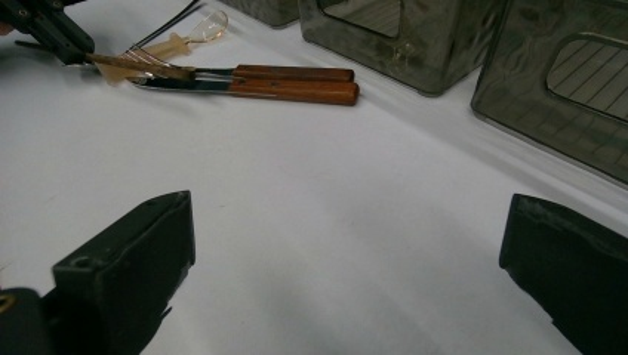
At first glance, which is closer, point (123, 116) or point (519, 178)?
point (519, 178)

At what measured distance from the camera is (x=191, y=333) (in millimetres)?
135

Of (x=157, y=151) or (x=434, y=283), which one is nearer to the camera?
(x=434, y=283)

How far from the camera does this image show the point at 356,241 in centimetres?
15.5

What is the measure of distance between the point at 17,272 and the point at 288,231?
14.2 cm

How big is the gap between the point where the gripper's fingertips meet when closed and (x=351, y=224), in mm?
53

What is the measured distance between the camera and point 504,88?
0.18m

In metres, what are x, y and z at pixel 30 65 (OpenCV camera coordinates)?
(-0.292, -0.116, 0.330)

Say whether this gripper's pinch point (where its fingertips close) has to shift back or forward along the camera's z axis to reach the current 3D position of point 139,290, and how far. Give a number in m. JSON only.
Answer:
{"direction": "back", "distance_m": 0.051}

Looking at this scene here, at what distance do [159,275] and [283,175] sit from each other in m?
0.12

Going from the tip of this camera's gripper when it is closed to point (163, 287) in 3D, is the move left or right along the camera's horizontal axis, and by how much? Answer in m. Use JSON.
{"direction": "left", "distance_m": 0.041}

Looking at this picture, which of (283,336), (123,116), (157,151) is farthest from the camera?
(123,116)

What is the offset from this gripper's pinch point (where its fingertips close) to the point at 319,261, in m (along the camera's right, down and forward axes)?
(-0.006, 0.033, 0.038)

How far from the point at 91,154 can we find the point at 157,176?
6.4cm

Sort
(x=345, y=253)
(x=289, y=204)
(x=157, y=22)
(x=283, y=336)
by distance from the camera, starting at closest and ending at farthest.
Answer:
(x=283, y=336) < (x=345, y=253) < (x=289, y=204) < (x=157, y=22)

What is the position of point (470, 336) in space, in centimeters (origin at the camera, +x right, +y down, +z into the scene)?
(6.0, 6.1, 12.2)

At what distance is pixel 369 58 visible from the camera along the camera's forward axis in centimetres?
24.4

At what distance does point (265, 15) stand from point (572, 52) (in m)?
0.26

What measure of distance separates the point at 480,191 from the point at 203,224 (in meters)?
0.15

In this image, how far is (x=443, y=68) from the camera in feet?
0.68

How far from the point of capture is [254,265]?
153 millimetres

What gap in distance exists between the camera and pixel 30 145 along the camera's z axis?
23.9 cm

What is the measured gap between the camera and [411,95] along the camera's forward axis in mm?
226

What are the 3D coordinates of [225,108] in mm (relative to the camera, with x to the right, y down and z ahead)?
(-66, -52, 241)

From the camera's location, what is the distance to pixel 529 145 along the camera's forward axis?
182mm

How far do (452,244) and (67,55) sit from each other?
0.33 metres
